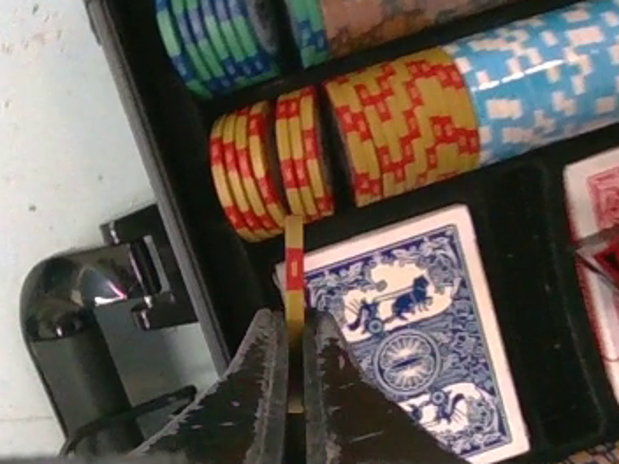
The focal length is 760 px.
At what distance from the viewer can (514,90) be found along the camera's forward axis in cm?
21.8

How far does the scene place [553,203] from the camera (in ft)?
0.83

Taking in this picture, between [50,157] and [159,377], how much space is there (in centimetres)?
8.1

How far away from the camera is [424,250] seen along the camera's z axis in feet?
0.80

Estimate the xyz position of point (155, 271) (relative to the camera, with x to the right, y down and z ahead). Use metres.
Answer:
(-0.044, 0.011, 0.218)

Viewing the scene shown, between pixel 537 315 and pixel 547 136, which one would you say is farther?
pixel 537 315

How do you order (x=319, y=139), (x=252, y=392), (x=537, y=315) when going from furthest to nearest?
(x=537, y=315)
(x=319, y=139)
(x=252, y=392)

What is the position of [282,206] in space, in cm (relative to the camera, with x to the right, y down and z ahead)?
(-0.8, -0.7, 22.0)

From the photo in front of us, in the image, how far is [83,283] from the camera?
226 millimetres

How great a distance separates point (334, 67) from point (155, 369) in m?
0.11

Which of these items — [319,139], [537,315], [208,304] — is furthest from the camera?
[537,315]

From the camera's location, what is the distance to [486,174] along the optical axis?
0.24 m

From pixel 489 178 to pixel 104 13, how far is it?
0.13m

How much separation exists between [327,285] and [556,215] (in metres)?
0.08

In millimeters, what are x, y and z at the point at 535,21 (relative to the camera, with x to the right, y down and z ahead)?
(67, -63, 227)

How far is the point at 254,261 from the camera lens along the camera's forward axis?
228 mm

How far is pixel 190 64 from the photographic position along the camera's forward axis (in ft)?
0.68

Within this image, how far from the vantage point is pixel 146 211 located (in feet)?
0.69

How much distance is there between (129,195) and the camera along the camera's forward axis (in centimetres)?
25.4

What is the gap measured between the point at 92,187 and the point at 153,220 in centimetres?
5.2

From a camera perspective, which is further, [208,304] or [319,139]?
[319,139]

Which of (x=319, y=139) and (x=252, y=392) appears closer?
(x=252, y=392)
